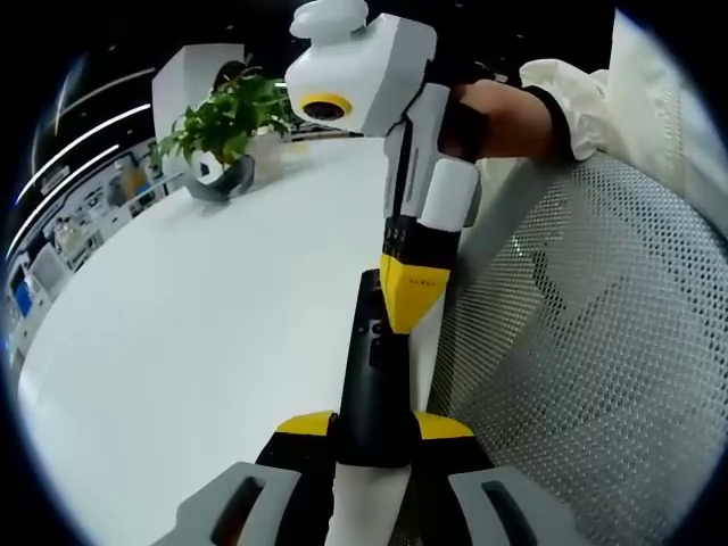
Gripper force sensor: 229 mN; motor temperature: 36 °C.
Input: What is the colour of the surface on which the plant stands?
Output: White.
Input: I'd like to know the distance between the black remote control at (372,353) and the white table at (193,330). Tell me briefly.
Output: Around 171 millimetres.
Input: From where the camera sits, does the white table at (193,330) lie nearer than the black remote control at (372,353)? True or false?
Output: false
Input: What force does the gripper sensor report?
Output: The gripper force sensor reports 229 mN.
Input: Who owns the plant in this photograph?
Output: The photograph cannot show that.
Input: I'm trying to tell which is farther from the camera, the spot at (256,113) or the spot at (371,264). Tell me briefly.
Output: The spot at (256,113).
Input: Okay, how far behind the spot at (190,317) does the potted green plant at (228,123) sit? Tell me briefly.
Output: Roughly 183 millimetres farther from the camera.
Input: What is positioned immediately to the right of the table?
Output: A grey perforated mesh surface is immediately to the right of the table.
